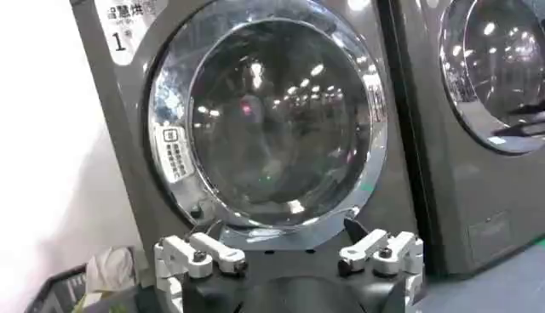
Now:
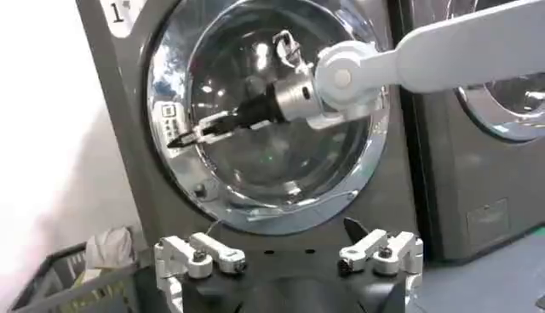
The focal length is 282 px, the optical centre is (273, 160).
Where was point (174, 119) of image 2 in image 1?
[175, 143]
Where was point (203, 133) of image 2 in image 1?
moved
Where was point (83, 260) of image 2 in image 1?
[84, 283]
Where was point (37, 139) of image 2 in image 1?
[39, 161]
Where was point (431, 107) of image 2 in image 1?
[427, 120]
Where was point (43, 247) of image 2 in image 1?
[44, 269]
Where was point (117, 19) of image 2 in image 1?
[119, 48]
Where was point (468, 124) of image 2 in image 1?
[465, 137]
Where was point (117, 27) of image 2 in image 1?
[119, 55]
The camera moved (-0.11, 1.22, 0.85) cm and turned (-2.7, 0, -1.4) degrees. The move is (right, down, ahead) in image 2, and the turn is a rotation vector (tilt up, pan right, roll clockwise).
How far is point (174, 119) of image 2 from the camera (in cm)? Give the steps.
In image 1: (175, 143)
Lens distortion: small
With the camera's turn undone = (175, 143) rotated by (2.7, 0, 1.4) degrees = (175, 127)
Shift in y = 127 - 119 = 8 px, too small to triangulate
Depth ~ 52.0 cm
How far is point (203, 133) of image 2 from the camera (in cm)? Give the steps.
In image 1: it moved, so can't triangulate
Depth ~ 43.2 cm
